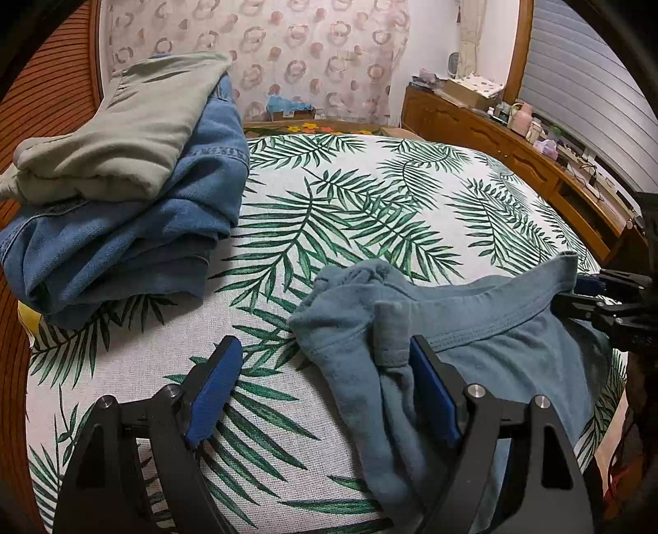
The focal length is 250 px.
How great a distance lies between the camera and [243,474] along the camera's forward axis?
3.00 inches

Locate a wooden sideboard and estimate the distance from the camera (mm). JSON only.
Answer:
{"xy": [513, 151], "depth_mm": 960}

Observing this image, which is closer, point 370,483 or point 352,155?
point 370,483

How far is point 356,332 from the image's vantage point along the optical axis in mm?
101

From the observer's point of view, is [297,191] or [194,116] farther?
[297,191]

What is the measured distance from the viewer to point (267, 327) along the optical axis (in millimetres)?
124

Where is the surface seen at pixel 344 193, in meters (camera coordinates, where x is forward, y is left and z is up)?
(0.211, -0.019, 0.071)

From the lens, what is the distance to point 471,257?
6.88 inches

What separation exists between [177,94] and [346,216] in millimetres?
152

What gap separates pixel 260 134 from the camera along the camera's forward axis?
0.94 meters

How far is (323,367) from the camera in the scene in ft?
0.32

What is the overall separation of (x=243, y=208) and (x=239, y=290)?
0.08m

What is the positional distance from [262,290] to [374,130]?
129.7 centimetres

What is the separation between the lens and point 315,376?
109 millimetres

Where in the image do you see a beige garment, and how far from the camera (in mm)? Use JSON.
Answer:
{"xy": [136, 123], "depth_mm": 81}

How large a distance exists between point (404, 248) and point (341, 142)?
0.638 feet

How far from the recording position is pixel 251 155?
257 mm

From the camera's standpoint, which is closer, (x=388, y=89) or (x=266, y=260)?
(x=266, y=260)

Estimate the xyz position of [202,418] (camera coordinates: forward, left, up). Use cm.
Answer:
(6.8, 4.0, -4.8)
